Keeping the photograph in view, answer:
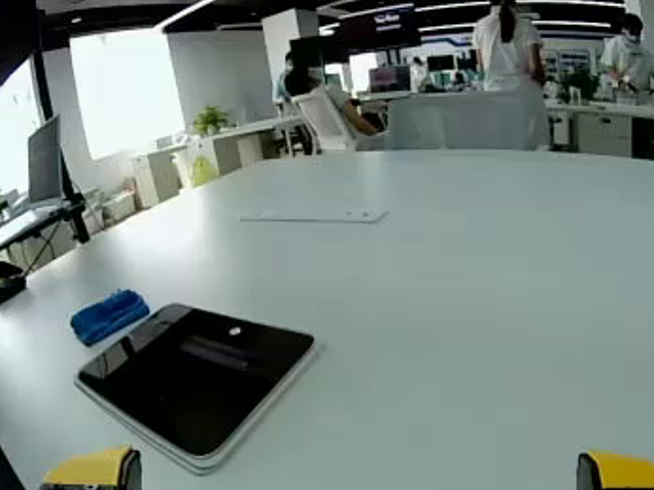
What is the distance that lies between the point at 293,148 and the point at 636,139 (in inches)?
108.82

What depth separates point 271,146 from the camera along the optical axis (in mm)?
3786

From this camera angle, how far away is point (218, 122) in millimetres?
4075

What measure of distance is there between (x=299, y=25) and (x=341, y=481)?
17.143 ft

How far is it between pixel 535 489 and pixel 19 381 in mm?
517

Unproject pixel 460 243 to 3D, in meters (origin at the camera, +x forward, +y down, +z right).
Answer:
(0.509, -0.004, 0.177)

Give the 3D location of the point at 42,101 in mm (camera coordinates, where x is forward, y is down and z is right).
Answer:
(854, -422, -790)

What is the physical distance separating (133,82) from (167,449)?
4676mm

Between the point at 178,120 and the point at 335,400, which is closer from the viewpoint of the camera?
the point at 335,400

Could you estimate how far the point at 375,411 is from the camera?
0.26 meters

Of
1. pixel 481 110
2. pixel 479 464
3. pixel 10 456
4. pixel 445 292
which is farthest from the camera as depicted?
pixel 481 110

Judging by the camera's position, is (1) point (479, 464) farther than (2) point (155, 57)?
No

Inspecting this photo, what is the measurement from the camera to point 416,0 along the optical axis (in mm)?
4694

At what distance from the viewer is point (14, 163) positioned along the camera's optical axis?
9.519ft

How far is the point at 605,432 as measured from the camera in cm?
19.3

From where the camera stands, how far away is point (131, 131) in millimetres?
3988

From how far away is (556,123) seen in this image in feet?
7.78
